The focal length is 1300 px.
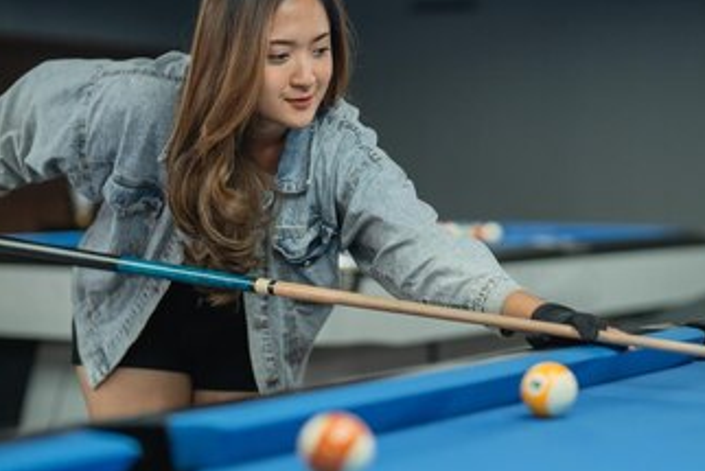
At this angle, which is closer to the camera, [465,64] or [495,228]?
[495,228]

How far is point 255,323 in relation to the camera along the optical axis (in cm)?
215

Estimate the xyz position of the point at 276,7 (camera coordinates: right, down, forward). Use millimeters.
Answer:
(-118, -355, 2022)

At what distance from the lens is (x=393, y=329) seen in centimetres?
390

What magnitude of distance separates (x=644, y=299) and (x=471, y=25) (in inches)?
136

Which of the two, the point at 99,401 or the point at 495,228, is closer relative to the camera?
the point at 99,401

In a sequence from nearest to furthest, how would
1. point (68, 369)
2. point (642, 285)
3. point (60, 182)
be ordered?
point (68, 369)
point (642, 285)
point (60, 182)

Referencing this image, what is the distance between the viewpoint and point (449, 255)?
1.98 meters

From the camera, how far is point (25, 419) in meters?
4.24

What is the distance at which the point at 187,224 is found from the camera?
6.79 ft

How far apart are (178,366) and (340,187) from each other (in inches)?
15.8

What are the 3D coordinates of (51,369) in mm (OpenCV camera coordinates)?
(-946, 418, 4206)

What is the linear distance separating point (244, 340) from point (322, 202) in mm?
262

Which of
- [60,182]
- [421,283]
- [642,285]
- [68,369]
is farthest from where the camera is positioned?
[60,182]

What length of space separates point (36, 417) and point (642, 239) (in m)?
2.35

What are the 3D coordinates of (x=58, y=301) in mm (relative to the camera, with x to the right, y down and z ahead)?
(-837, 185, 3788)

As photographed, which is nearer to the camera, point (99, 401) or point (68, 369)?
point (99, 401)

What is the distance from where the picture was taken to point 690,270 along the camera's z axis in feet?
17.5

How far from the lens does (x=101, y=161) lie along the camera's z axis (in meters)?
2.14

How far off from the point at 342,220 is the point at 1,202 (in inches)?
209

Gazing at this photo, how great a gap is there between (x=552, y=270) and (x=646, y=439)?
3.01 metres

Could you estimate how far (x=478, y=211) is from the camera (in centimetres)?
810

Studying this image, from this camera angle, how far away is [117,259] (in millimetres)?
2066
